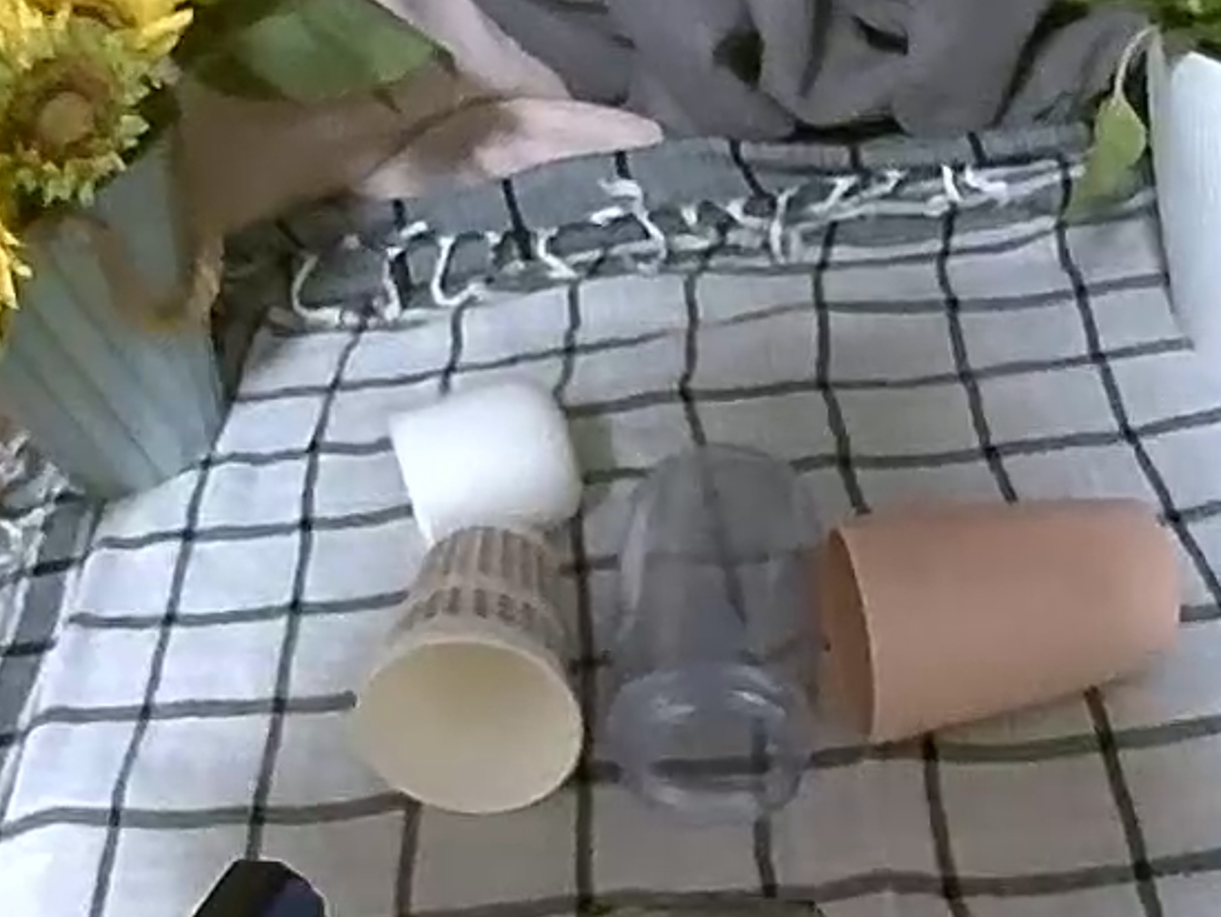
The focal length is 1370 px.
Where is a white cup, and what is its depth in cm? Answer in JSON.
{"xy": [487, 451], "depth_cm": 50.6}
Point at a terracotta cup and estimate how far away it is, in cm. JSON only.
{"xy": [997, 618], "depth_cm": 41.6}
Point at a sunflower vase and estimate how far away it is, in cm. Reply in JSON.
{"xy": [105, 314], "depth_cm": 53.4}
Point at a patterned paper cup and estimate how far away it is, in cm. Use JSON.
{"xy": [476, 673], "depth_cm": 41.4}
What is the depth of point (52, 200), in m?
0.443
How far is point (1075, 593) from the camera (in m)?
0.422
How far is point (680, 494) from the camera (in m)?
0.457
